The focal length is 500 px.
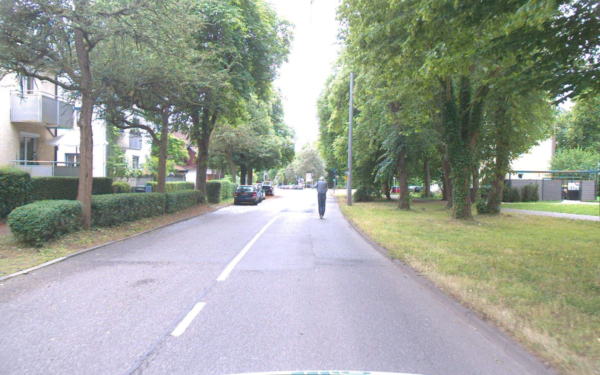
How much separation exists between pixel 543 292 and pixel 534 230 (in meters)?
11.4

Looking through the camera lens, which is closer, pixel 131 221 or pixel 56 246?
pixel 56 246

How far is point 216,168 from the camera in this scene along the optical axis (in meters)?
61.0

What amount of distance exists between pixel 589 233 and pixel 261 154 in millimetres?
43919

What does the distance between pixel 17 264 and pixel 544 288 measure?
8.94 meters

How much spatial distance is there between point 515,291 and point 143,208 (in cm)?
1445

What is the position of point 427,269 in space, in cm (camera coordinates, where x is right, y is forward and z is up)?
(215, 881, -142)

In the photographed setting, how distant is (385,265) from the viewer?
397 inches

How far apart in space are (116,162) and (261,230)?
72.9ft

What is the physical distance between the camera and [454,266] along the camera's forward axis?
28.8ft

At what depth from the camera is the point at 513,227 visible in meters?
17.7

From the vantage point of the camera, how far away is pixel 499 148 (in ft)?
83.4

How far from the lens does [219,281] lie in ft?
26.6

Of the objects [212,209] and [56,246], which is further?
[212,209]

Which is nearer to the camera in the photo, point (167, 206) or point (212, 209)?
point (167, 206)

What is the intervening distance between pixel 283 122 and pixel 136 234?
182 ft

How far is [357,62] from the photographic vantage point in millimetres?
11125

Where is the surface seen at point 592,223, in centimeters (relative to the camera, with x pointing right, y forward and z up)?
(1121, 1967, -145)

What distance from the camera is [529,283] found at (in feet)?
24.8

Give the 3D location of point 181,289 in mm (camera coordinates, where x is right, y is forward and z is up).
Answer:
(-1822, 7430, -1474)

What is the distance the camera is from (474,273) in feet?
27.4

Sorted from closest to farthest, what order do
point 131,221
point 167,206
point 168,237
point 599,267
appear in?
point 599,267
point 168,237
point 131,221
point 167,206

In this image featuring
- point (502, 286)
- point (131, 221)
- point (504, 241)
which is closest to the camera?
point (502, 286)
